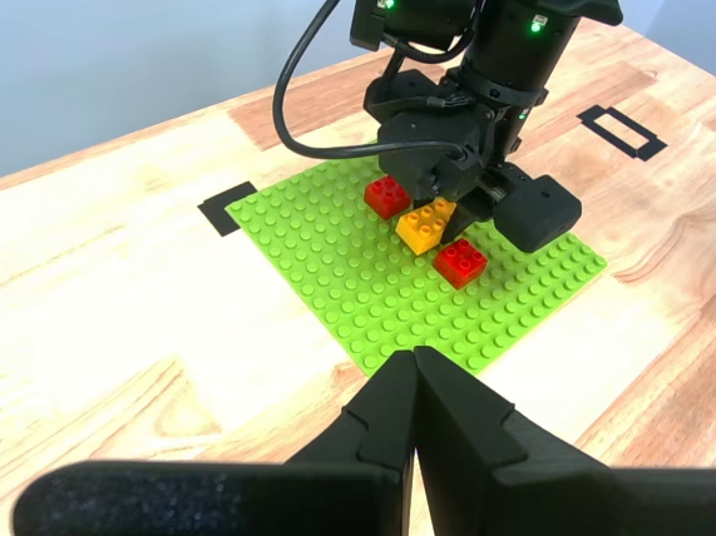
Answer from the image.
The distance from pixel (336, 124) to the yellow brick at (424, 223) is 0.183 m.
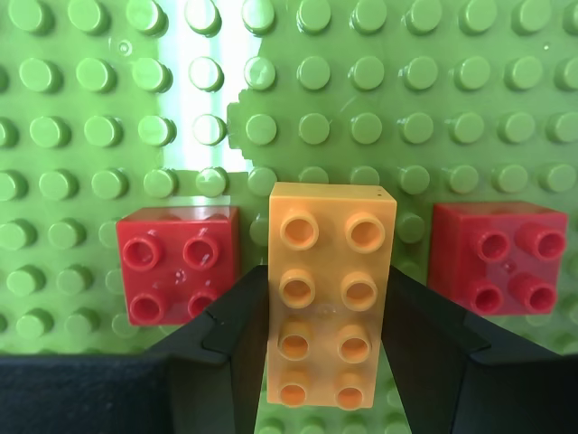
The distance from pixel (27, 196) to the yellow brick at (329, 272) is 0.100 m.
